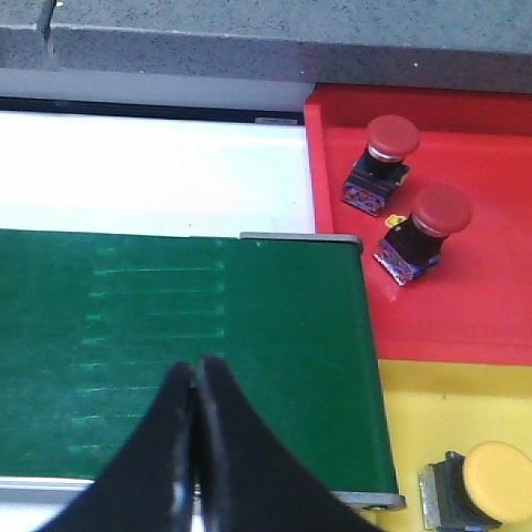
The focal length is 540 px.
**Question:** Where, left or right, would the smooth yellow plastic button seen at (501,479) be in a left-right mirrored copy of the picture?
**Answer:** left

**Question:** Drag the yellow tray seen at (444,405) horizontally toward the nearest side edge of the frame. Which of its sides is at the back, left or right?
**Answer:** left

